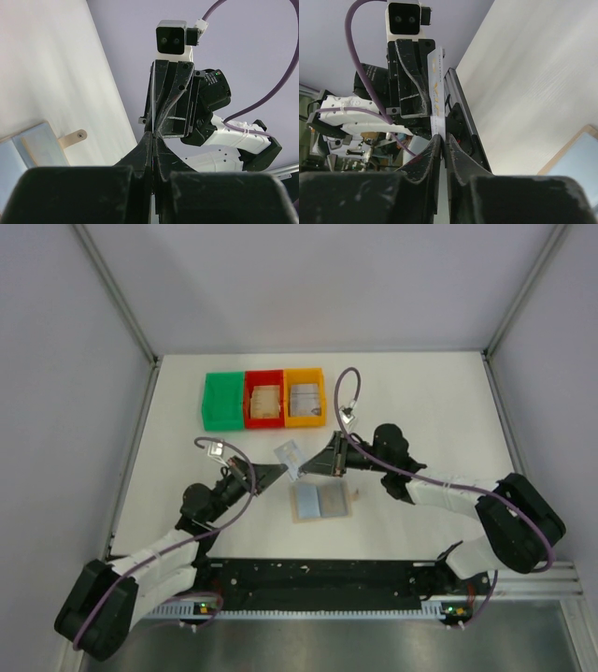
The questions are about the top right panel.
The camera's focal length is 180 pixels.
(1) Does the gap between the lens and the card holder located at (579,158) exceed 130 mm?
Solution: Yes
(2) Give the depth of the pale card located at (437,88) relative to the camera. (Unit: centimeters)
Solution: I'd say 14.3 cm.
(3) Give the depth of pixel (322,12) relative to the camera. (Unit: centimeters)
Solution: Its depth is about 53.4 cm.
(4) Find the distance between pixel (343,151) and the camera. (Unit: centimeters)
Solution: The camera is 281.8 cm from pixel (343,151).
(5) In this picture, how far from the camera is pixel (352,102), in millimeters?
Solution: I'd say 409 mm.
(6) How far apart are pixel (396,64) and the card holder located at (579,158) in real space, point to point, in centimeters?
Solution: I'd say 25.7 cm.
